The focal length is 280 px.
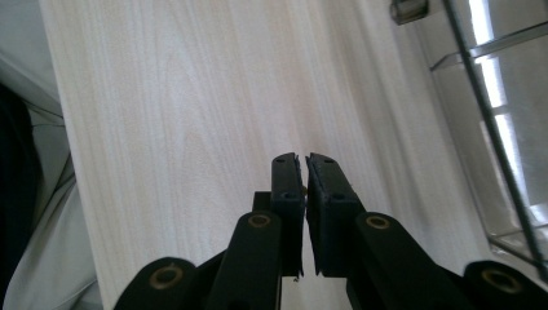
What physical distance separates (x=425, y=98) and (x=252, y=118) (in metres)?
0.090

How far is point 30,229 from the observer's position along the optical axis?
9.49 inches

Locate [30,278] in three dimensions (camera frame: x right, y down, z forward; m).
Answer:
(-0.203, 0.103, 0.233)

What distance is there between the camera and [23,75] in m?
0.246

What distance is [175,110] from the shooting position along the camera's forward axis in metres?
0.153

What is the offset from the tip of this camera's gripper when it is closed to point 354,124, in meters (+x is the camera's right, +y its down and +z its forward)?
(0.033, -0.022, 0.034)

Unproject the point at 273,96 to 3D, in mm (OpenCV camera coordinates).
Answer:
(0, -31, 150)

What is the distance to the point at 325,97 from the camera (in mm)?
148

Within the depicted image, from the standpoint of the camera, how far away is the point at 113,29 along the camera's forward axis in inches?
6.18

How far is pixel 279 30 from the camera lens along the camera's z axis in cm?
15.1

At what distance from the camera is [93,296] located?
23.6cm

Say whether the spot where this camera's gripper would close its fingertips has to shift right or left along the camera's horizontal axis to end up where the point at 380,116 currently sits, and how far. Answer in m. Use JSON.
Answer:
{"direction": "right", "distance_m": 0.047}

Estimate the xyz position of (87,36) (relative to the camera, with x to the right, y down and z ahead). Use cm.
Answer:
(-10.5, -6.7, 15.8)

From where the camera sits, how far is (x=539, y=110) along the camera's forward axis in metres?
0.139

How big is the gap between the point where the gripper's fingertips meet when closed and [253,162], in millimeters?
42

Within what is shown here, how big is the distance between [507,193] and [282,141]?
0.116 m

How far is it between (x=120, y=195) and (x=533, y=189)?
213mm

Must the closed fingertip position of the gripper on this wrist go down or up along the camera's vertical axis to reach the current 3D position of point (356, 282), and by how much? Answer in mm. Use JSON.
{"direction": "down", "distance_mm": 24}

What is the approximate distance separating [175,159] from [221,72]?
0.175ft

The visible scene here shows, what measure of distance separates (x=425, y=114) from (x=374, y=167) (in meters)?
0.038

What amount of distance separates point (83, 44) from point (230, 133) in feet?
0.325

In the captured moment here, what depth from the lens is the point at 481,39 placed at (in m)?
0.142
